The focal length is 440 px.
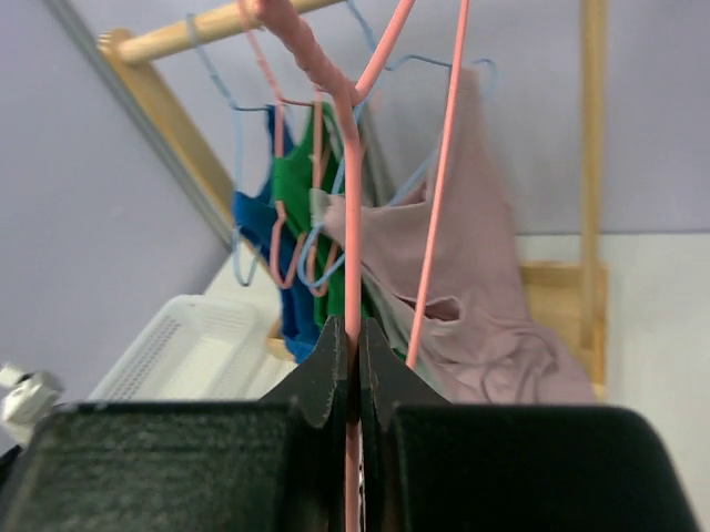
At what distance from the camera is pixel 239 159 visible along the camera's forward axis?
95.9cm

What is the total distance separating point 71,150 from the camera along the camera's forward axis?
841mm

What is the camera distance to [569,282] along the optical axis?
0.733m

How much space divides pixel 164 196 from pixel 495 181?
796mm

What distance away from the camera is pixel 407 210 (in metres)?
0.451

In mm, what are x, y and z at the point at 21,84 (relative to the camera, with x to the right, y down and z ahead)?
(-599, -330, 762)

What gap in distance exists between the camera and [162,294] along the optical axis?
104.3 centimetres

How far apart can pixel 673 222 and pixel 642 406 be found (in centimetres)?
35.3

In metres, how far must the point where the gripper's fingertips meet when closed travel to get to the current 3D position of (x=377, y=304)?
0.394

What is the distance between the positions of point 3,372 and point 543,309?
72.4 cm

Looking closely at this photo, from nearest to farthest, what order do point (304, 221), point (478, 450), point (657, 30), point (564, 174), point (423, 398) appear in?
point (478, 450) → point (423, 398) → point (304, 221) → point (657, 30) → point (564, 174)

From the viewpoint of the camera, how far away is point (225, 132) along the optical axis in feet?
3.031

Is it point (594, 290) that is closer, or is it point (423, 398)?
point (423, 398)

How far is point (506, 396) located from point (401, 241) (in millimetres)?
281

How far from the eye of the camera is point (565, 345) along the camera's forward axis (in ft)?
2.032

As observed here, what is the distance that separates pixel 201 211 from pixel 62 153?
0.349 m

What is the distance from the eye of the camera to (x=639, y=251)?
2.464 ft

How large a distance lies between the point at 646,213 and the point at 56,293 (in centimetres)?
109.5

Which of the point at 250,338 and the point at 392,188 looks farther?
the point at 250,338

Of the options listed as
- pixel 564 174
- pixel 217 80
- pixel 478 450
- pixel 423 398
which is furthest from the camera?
pixel 217 80

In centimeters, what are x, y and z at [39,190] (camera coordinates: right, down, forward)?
(-59.2, -15.0, 79.4)

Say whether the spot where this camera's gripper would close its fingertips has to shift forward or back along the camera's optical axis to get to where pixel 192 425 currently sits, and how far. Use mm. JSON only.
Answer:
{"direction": "back", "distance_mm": 116}

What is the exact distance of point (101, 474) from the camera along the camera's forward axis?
31 mm

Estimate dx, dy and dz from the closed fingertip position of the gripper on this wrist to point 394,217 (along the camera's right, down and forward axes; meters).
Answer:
(0.037, -0.073, 0.295)

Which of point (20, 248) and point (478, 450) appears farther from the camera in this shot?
point (20, 248)

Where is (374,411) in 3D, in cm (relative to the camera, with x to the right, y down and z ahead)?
(0.3, 2.4, 7.4)

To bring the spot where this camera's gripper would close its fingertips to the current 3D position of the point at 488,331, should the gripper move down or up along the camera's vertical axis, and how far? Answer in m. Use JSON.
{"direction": "down", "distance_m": 0.071}
